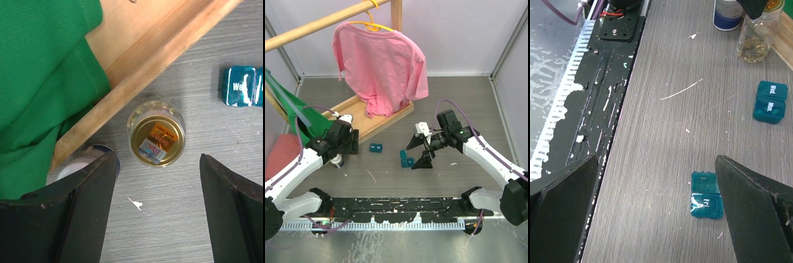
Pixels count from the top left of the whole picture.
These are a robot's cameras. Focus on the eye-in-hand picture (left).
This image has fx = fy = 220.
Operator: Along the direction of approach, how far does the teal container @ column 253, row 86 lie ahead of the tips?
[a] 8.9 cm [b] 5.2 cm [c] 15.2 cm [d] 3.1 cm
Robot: a
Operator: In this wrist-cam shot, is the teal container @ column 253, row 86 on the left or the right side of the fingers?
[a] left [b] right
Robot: b
